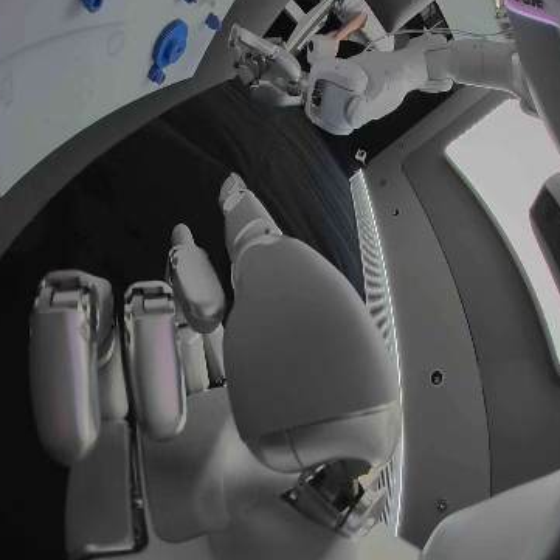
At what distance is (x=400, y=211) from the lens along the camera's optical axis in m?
1.92

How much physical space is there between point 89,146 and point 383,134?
328.7cm

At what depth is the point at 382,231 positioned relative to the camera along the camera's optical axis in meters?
1.99

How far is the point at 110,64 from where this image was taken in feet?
0.38

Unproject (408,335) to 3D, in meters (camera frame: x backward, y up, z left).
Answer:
(-1.304, -0.310, -0.892)

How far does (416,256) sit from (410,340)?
600 millimetres

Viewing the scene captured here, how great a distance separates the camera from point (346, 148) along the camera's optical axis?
8.726 feet

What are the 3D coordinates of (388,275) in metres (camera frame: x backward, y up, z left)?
(-1.678, 0.022, -0.926)

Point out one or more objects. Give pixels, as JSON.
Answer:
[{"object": "board", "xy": [61, 33]}]

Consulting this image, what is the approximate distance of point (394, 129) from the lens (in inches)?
97.48

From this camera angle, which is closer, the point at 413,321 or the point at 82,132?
the point at 82,132

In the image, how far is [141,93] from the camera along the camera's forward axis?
0.681 ft

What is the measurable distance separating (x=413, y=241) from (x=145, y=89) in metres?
1.99

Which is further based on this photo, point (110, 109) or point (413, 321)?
point (413, 321)

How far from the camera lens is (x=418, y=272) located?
1484 mm

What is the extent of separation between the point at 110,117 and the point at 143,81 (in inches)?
2.42

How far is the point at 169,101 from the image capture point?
327 millimetres

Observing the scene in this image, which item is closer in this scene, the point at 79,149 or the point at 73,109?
the point at 73,109
